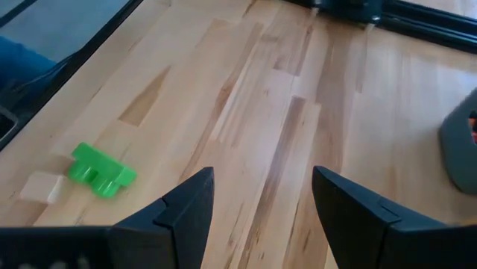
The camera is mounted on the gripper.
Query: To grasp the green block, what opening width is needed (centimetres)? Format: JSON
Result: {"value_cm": 4.0}
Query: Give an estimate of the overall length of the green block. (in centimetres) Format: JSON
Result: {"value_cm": 6.0}
